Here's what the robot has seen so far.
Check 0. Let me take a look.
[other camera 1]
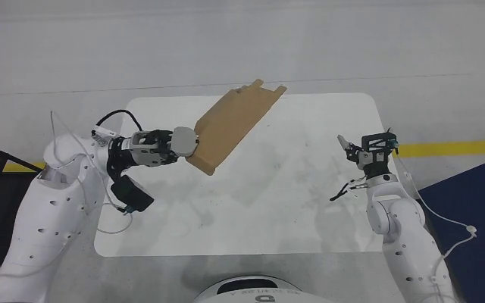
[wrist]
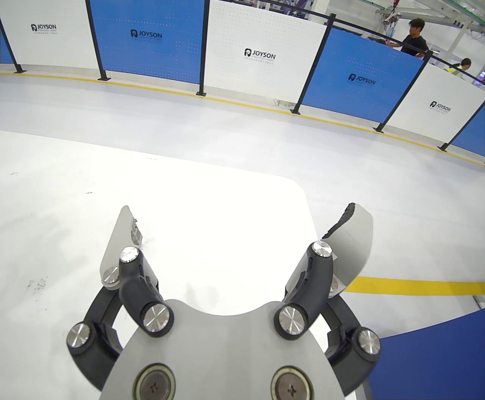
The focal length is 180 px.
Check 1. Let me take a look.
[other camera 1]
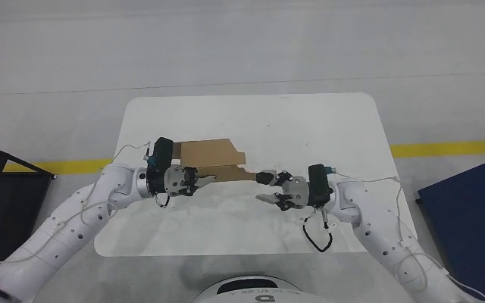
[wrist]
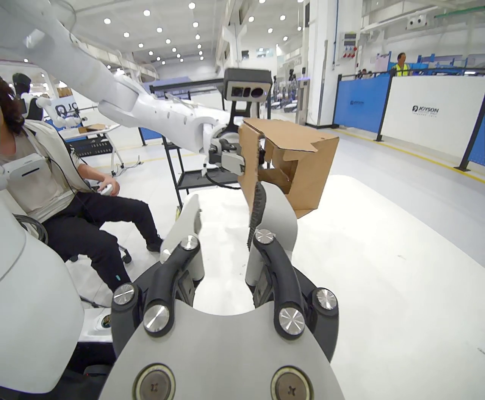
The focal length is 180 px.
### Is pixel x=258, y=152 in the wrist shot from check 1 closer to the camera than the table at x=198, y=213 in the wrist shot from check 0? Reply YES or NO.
YES.

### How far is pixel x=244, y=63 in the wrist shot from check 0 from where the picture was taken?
~218.0 centimeters.

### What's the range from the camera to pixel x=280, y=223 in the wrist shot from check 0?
~34.4 centimeters.

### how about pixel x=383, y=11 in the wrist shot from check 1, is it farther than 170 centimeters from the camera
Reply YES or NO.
YES.

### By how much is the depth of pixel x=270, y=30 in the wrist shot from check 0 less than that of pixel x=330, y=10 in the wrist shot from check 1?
85.1 centimeters.

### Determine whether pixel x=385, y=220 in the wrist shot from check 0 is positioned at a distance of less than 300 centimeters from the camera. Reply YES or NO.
YES.

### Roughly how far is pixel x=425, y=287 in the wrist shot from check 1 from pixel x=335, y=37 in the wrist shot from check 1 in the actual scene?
~433.1 centimeters.

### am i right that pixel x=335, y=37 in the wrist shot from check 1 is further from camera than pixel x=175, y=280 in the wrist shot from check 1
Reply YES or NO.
YES.

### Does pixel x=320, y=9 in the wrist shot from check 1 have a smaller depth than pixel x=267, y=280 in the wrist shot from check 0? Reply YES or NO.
NO.

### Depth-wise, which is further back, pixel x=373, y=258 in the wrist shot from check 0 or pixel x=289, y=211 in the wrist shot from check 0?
Pixel x=373, y=258 in the wrist shot from check 0.

